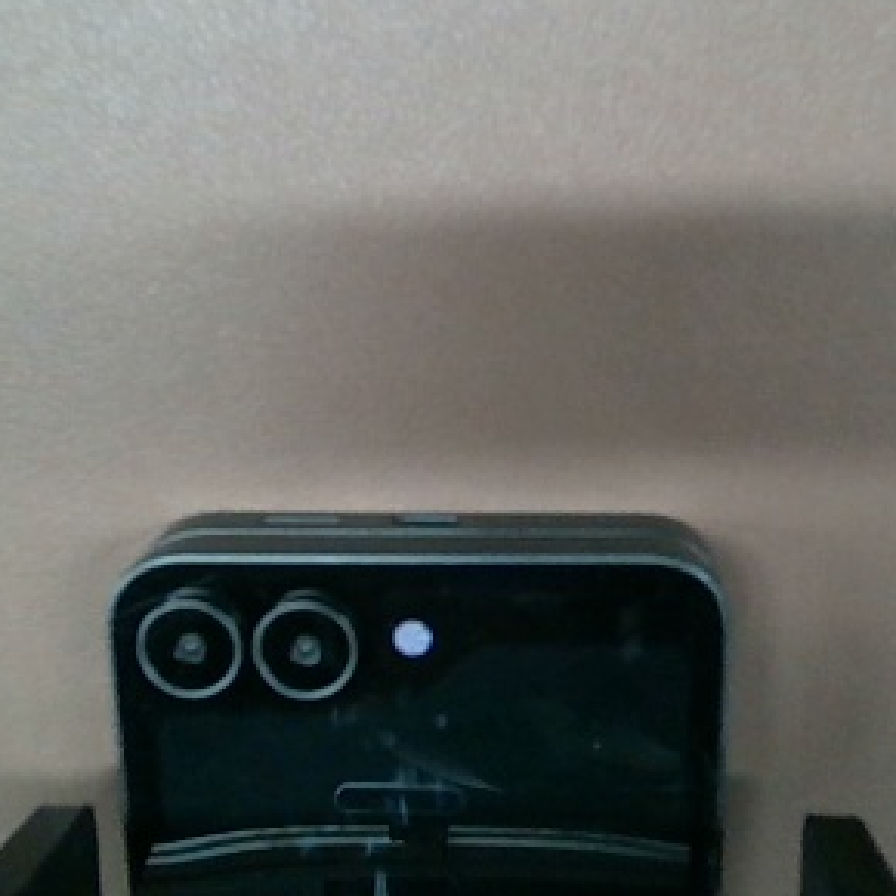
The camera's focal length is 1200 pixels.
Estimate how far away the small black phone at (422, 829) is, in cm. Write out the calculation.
Actual size ≈ 7.1 cm
Edges: (125, 829), (718, 829)
Size in the image = 718 - 125 = 593 px
Distance = focal length * actual size / size in the image = 1200 * 7.1 / 593 = 14.4 cm
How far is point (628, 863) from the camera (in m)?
0.14
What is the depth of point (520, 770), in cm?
14.1
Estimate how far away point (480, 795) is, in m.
0.14
